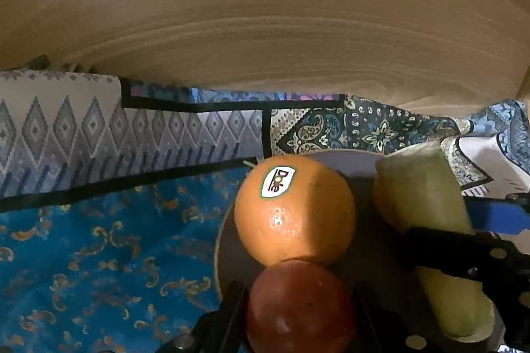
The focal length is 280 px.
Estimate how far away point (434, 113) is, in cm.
29.4
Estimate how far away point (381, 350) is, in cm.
7.6
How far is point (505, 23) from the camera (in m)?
0.210
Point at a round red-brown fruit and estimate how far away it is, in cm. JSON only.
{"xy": [300, 318], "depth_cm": 9.6}
